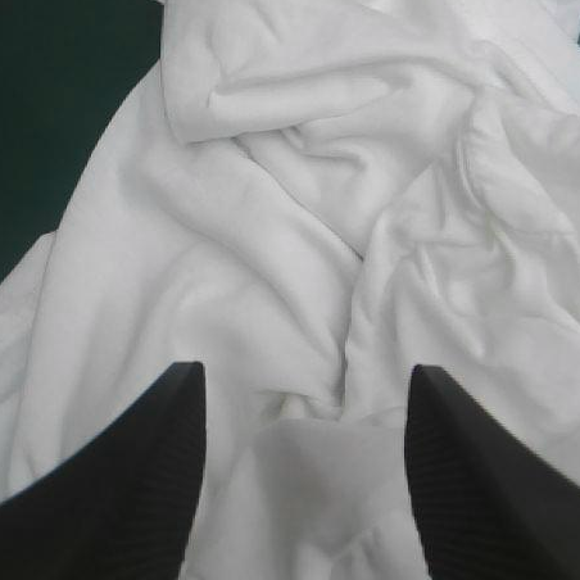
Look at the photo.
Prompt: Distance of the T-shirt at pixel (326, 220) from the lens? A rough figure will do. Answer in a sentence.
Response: The range from the camera to the T-shirt at pixel (326, 220) is 22 cm.

